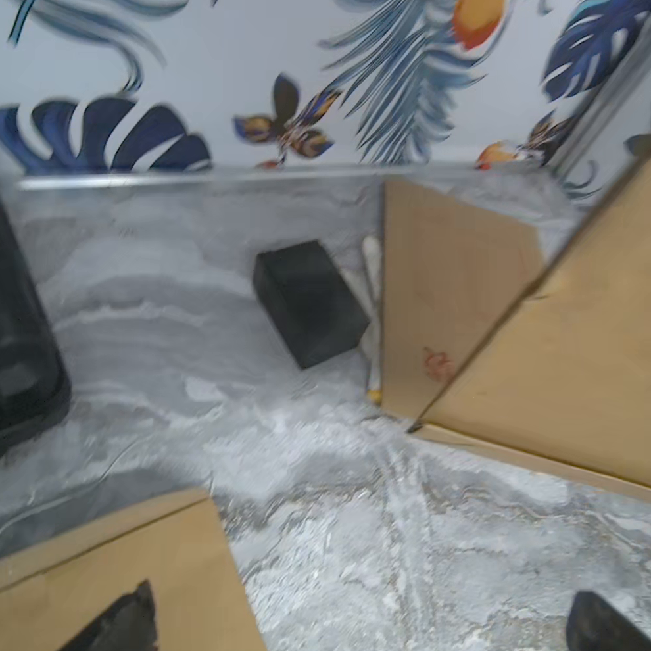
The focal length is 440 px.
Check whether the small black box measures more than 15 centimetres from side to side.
no
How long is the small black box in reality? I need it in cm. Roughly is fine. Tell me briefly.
I'd guess 12 centimetres.
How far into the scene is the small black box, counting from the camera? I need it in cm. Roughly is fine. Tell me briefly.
I'd say 42 centimetres.
